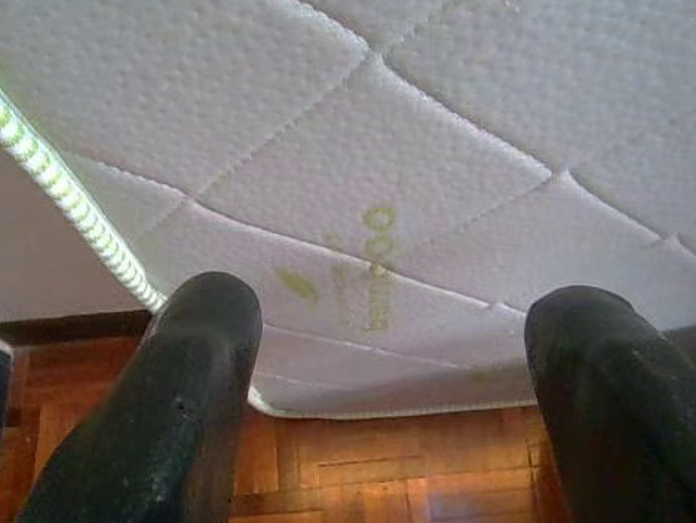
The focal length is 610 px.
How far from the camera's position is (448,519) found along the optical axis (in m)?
0.69

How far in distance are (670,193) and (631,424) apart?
0.20 meters

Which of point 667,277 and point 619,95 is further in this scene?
point 667,277

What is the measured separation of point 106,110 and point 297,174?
0.06m

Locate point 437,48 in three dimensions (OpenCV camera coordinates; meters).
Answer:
(0.023, -0.055, 0.159)

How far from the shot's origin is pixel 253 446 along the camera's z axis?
0.74 metres

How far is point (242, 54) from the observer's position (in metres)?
0.16

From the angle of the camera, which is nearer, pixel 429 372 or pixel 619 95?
pixel 619 95

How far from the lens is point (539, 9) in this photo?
0.15 m

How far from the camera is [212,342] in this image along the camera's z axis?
0.256 ft

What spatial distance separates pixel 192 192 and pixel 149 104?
0.05 metres

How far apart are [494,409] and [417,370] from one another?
275 millimetres

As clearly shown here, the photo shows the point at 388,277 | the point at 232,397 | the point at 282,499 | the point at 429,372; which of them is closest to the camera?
the point at 232,397

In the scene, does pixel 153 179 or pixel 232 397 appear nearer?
pixel 232 397

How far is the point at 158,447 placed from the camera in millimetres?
61

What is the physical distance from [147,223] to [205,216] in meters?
0.02

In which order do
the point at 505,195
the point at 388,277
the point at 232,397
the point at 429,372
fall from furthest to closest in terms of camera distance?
the point at 429,372 > the point at 388,277 > the point at 505,195 > the point at 232,397

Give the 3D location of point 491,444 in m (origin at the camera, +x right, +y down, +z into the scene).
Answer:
(0.170, 0.217, 0.707)

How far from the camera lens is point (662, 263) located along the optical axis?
12.08 inches

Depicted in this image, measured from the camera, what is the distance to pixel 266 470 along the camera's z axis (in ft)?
2.38

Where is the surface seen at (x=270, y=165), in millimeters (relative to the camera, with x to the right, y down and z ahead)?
(-26, -32, 204)

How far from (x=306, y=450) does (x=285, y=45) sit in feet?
2.10

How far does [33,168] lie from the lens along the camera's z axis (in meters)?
0.19
